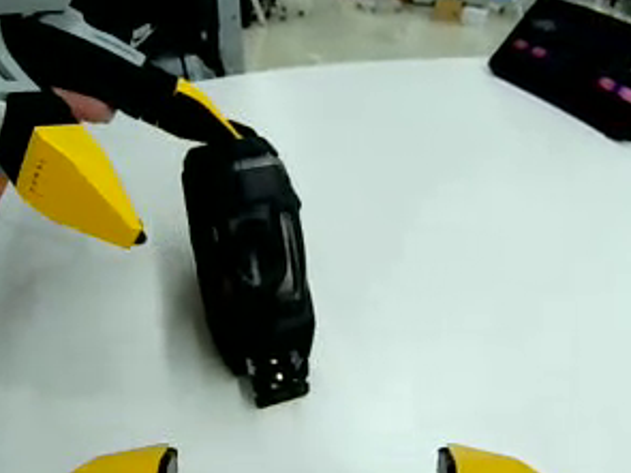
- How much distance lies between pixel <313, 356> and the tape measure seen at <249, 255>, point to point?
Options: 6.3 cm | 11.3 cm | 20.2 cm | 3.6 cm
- 6.3 cm
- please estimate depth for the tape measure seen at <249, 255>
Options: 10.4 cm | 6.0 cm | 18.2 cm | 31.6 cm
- 18.2 cm
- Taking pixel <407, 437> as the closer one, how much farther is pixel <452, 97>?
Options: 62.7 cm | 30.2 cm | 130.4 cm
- 30.2 cm
